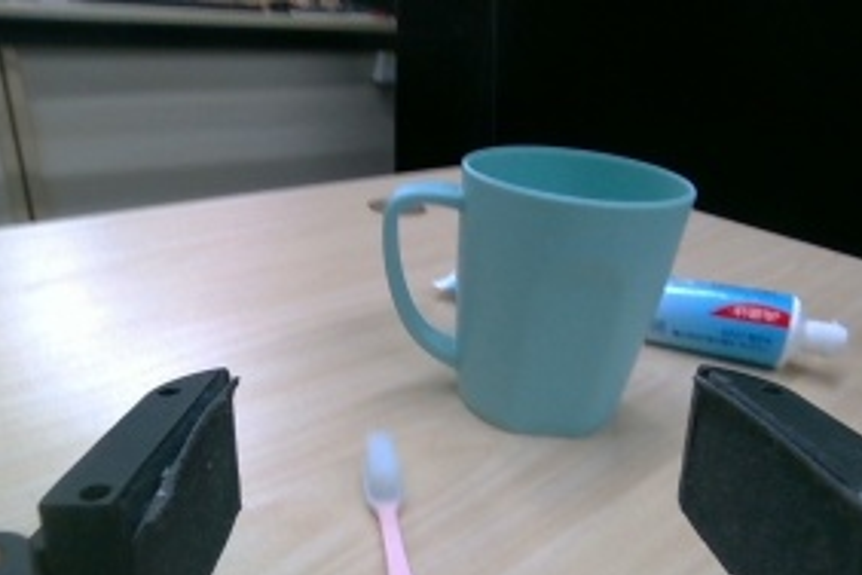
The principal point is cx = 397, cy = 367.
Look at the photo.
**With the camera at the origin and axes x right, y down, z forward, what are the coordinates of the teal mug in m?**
(0.059, -0.050, 0.219)

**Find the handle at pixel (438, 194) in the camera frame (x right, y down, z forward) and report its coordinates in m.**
(0.015, -0.066, 0.253)

